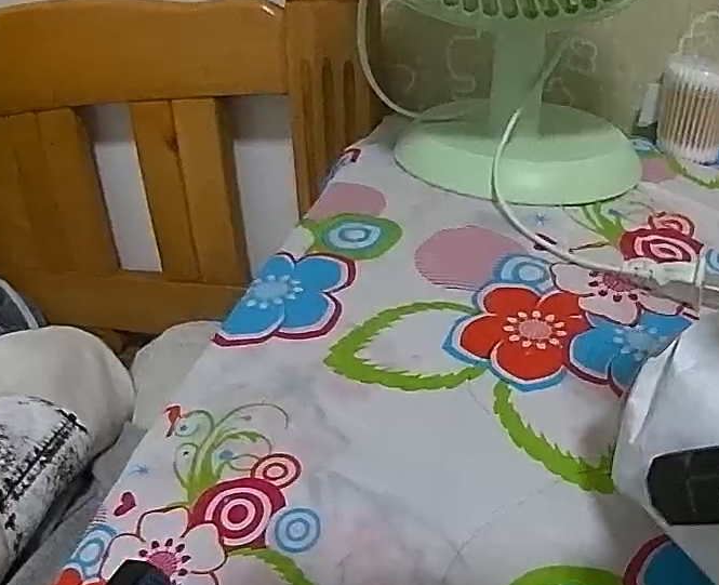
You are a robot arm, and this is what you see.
Q: Please tell me the depth of the spot at [320, 93] as seen from the camera. (Unit: inches) A rough figure will do. Digits only.
A: 21
Q: From the camera, how far is the spot at [346, 463] (inches)? A rough figure will do. Digits only.
A: 9
Q: From this vantage point, how far off is the spot at [262, 169] (inches)? A rough figure will do. Digits only.
A: 24
Q: Is the spot at [590, 69] less than 9 inches away from where the picture was taken? Write 1 for yes and 0 for no.
A: 0
Q: How far from the camera would you say the spot at [345, 108] is (inches)? A rough figure will do. Digits only.
A: 21
Q: Please report the distance between the lens and the spot at [590, 561]. (Unit: inches) A rough figure will do. Digits only.
A: 7
Q: What's the length of the vector from the spot at [590, 69] to the spot at [590, 561] (inches)? A rough figure will do. Digits only.
A: 17
